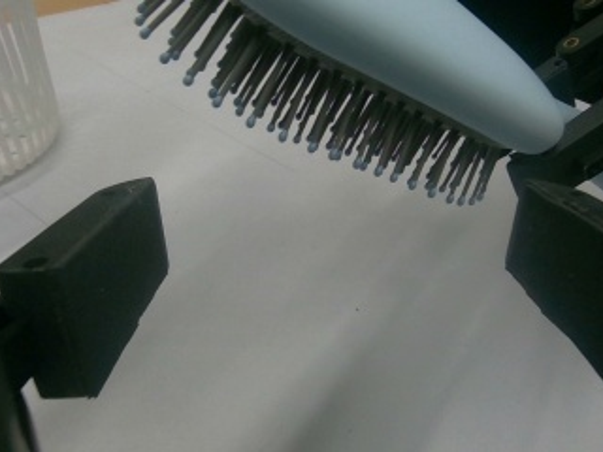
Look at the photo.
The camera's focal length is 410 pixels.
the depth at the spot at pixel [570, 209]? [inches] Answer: 3.0 inches
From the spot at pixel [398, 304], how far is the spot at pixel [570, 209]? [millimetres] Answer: 129 millimetres
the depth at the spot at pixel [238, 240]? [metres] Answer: 0.214 metres
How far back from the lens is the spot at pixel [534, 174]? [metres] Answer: 0.128 metres
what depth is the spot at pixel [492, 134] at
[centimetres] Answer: 10.7 centimetres
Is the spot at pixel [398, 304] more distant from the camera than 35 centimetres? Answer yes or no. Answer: no
